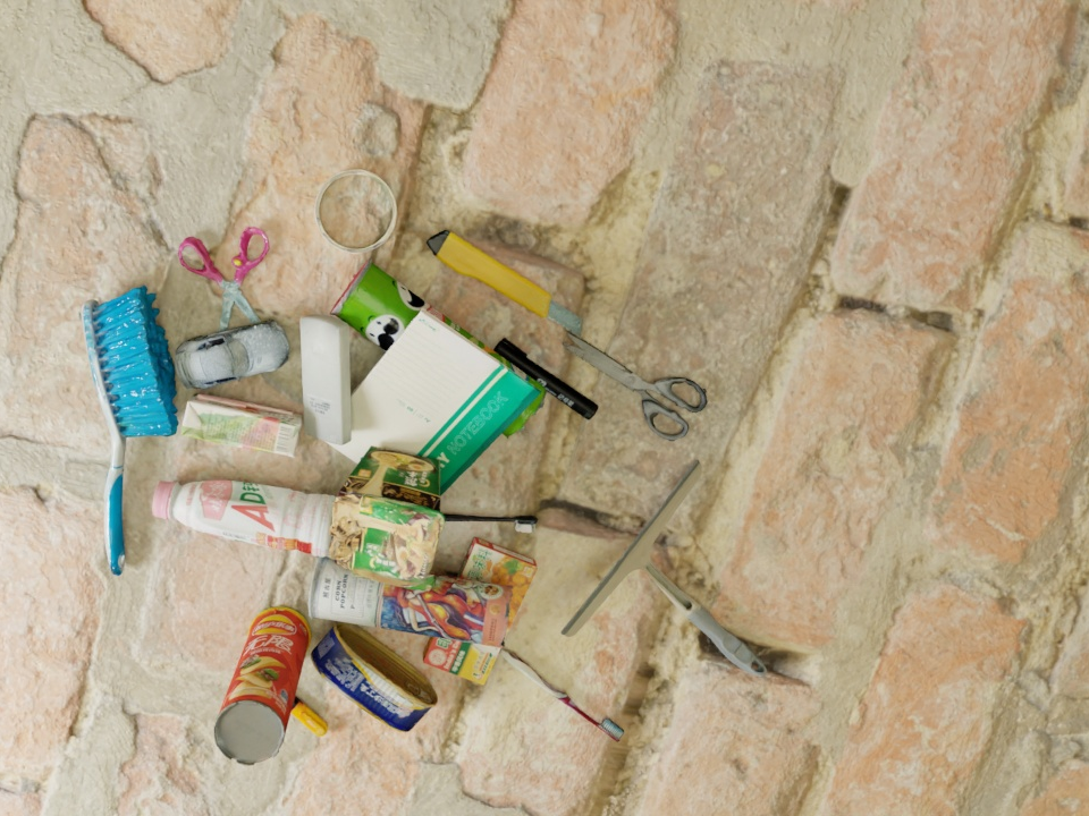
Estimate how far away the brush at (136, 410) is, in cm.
110.9
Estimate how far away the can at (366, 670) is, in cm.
116.9
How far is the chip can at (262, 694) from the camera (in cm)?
108.6
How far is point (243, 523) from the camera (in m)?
1.092
